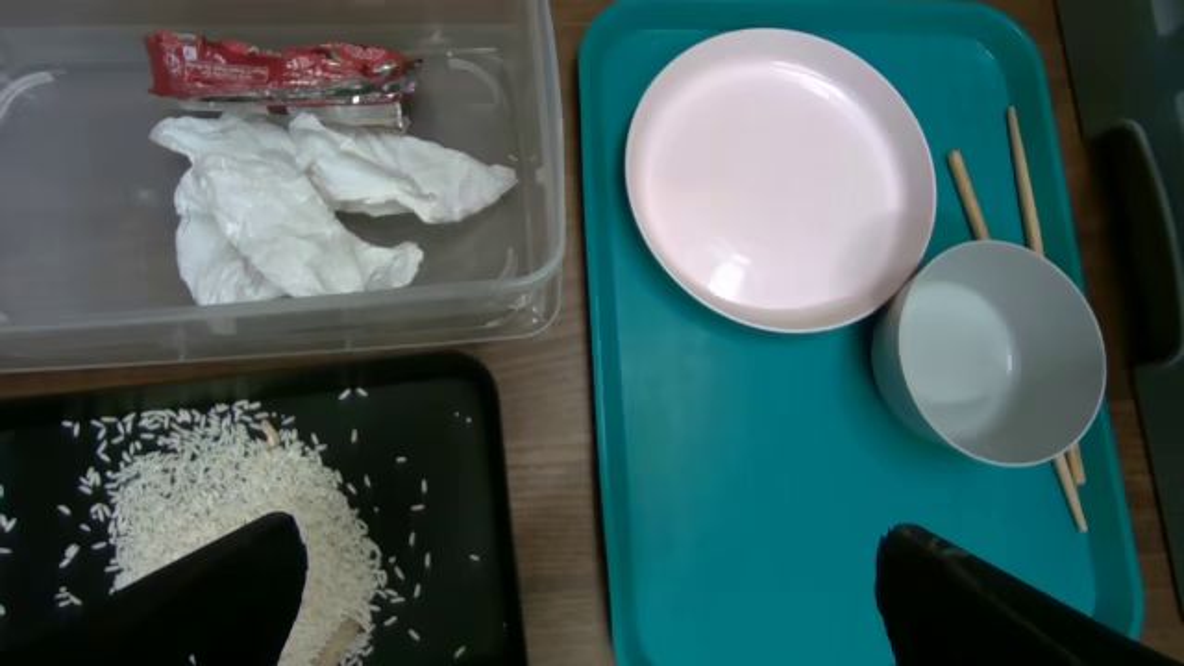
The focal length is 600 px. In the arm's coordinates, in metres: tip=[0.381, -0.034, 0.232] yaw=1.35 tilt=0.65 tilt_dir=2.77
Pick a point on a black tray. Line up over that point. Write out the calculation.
Black tray: pixel (426, 419)
Spot straight below the gripper: (541, 475)
Gap right in the image ≈ -0.063 m
Gap up in the image ≈ 0.029 m
Image right, in the arm's axes = (cos(yaw), sin(yaw)) = (cos(1.35), sin(1.35)) = (0.219, 0.976)
Image up, in the arm's axes = (-sin(yaw), cos(yaw)) = (-0.976, 0.219)
Move = gap right × image right + gap up × image up = -0.063 × (0.219, 0.976) + 0.029 × (-0.976, 0.219) = (-0.042, -0.055) m
Goal = tip + move = (0.381, -0.034) + (-0.042, -0.055) = (0.339, -0.089) m
Distance to move = √((-0.042)² + (-0.055)²) = 0.069 m
Lined up already (within 0.02 m)? 0.069 ≥ 0.02, so no
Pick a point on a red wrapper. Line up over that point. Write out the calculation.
Red wrapper: pixel (322, 74)
Spot straight below the gripper: (541, 475)
Gap right in the image ≈ -0.118 m
Gap up in the image ≈ 0.200 m
Image right, in the arm's axes = (cos(yaw), sin(yaw)) = (cos(1.35), sin(1.35)) = (0.219, 0.976)
Image up, in the arm's axes = (-sin(yaw), cos(yaw)) = (-0.976, 0.219)
Move = gap right × image right + gap up × image up = -0.118 × (0.219, 0.976) + 0.200 × (-0.976, 0.219) = (-0.221, -0.071) m
Goal = tip + move = (0.381, -0.034) + (-0.221, -0.071) = (0.160, -0.105) m
Distance to move = √((-0.221)² + (-0.071)²) = 0.232 m
Lined up already (within 0.02 m)? 0.232 ≥ 0.02, so no
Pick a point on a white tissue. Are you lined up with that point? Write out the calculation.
White tissue: pixel (380, 172)
Spot straight below the gripper: (541, 475)
Gap right in the image ≈ -0.085 m
Gap up in the image ≈ 0.147 m
Image right, in the arm's axes = (cos(yaw), sin(yaw)) = (cos(1.35), sin(1.35)) = (0.219, 0.976)
Image up, in the arm's axes = (-sin(yaw), cos(yaw)) = (-0.976, 0.219)
Move = gap right × image right + gap up × image up = -0.085 × (0.219, 0.976) + 0.147 × (-0.976, 0.219) = (-0.162, -0.051) m
Goal = tip + move = (0.381, -0.034) + (-0.162, -0.051) = (0.219, -0.085) m
Distance to move = √((-0.162)² + (-0.051)²) = 0.170 m
Lined up (within 0.02 m)? 0.170 ≥ 0.02, so no
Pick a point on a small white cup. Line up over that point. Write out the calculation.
Small white cup: pixel (988, 352)
Spot straight below the gripper: (541, 475)
Gap right in the image ≈ 0.268 m
Gap up in the image ≈ 0.074 m
Image right, in the arm's axes = (cos(yaw), sin(yaw)) = (cos(1.35), sin(1.35)) = (0.219, 0.976)
Image up, in the arm's axes = (-sin(yaw), cos(yaw)) = (-0.976, 0.219)
Move = gap right × image right + gap up × image up = 0.268 × (0.219, 0.976) + 0.074 × (-0.976, 0.219) = (-0.014, 0.278) m
Goal = tip + move = (0.381, -0.034) + (-0.014, 0.278) = (0.367, 0.244) m
Distance to move = √((-0.014)² + 0.278²) = 0.278 m
Lined up already (within 0.02 m)? 0.278 ≥ 0.02, so no
